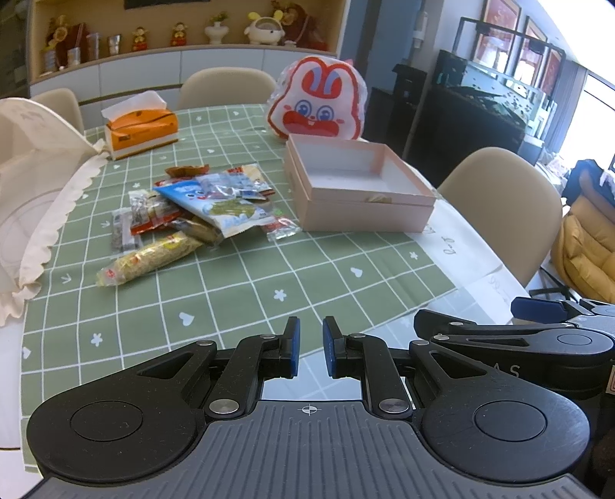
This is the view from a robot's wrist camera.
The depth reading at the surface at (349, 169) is 0.55 metres.
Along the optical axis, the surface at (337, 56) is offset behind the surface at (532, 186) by 0.74 metres.
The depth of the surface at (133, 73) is 0.98 metres.
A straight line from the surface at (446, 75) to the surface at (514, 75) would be 1.38 metres long.
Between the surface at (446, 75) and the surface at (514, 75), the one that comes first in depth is the surface at (446, 75).
